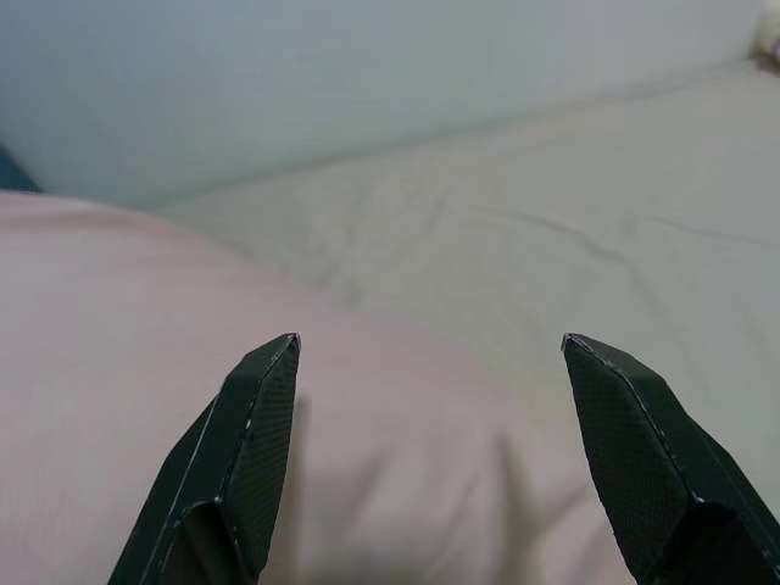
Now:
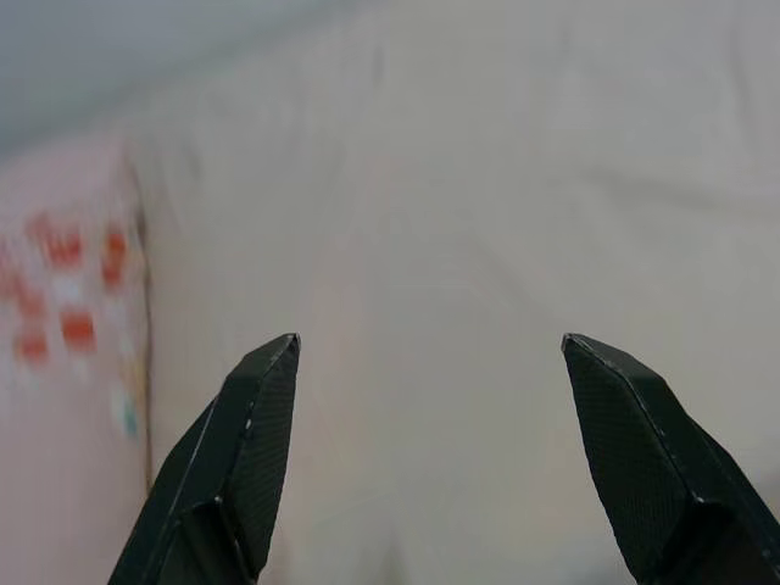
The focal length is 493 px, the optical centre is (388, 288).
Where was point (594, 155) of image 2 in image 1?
hidden
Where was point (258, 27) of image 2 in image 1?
[355, 141]
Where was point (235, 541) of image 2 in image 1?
on the gripper
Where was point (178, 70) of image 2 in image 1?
[277, 167]
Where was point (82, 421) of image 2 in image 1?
out of view
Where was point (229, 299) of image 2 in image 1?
hidden
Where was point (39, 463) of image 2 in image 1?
out of view
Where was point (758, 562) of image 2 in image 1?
on the gripper
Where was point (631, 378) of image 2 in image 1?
on the gripper
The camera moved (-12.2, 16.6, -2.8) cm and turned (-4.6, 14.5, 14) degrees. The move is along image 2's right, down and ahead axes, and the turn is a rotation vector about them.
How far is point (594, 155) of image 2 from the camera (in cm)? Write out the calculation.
Same point in image 1: hidden, so can't triangulate
Estimated depth ~ 48.5 cm
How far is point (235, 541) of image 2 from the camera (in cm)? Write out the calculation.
Same point in image 1: it moves with the camera, so can't triangulate
Estimated depth ~ 7.0 cm
